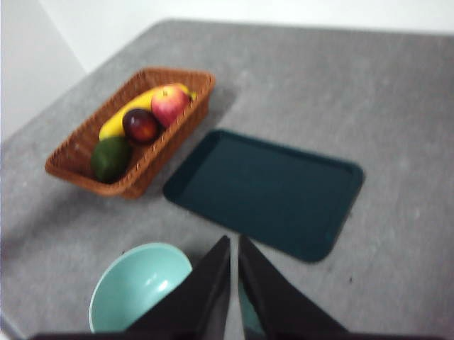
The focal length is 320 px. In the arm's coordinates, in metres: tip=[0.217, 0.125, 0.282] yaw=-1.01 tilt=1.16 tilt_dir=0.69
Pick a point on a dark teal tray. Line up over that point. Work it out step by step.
Dark teal tray: at (287, 197)
Where the gripper would land: below the picture
Error right in the picture ≈ 0.006 m
Error up in the picture ≈ 0.218 m
Picture right, in the arm's axes = (cos(yaw), sin(yaw)) = (cos(-1.01), sin(-1.01)) = (0.532, -0.847)
Picture up, in the arm's axes = (-sin(yaw), cos(yaw)) = (0.847, 0.532)
Move = error right × picture right + error up × picture up = 0.006 × (0.532, -0.847) + 0.218 × (0.847, 0.532) = (0.188, 0.111) m
Target = tip + move = (0.217, 0.125) + (0.188, 0.111) = (0.405, 0.236) m
Length of the move = √(0.188² + 0.111²) = 0.218 m
Lined up before moving (within 0.02 m)? 0.218 ≥ 0.02, so no
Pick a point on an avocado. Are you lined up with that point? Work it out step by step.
Avocado: at (111, 156)
Where the gripper would land: below the picture
Error right in the picture ≈ -0.261 m
Error up in the picture ≈ 0.312 m
Picture right, in the arm's axes = (cos(yaw), sin(yaw)) = (cos(-1.01), sin(-1.01)) = (0.532, -0.847)
Picture up, in the arm's axes = (-sin(yaw), cos(yaw)) = (0.847, 0.532)
Move = error right × picture right + error up × picture up = -0.261 × (0.532, -0.847) + 0.312 × (0.847, 0.532) = (0.125, 0.387) m
Target = tip + move = (0.217, 0.125) + (0.125, 0.387) = (0.342, 0.512) m
Length of the move = √(0.125² + 0.387²) = 0.407 m
Lined up (within 0.02 m)? 0.407 ≥ 0.02, so no
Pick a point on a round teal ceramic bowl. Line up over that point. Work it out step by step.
Round teal ceramic bowl: at (149, 270)
Where the gripper would land: below the picture
Error right in the picture ≈ -0.171 m
Error up in the picture ≈ 0.119 m
Picture right, in the arm's axes = (cos(yaw), sin(yaw)) = (cos(-1.01), sin(-1.01)) = (0.532, -0.847)
Picture up, in the arm's axes = (-sin(yaw), cos(yaw)) = (0.847, 0.532)
Move = error right × picture right + error up × picture up = -0.171 × (0.532, -0.847) + 0.119 × (0.847, 0.532) = (0.010, 0.208) m
Target = tip + move = (0.217, 0.125) + (0.010, 0.208) = (0.227, 0.333) m
Length of the move = √(0.010² + 0.208²) = 0.208 m
Lined up before moving (within 0.02 m)? 0.208 ≥ 0.02, so no
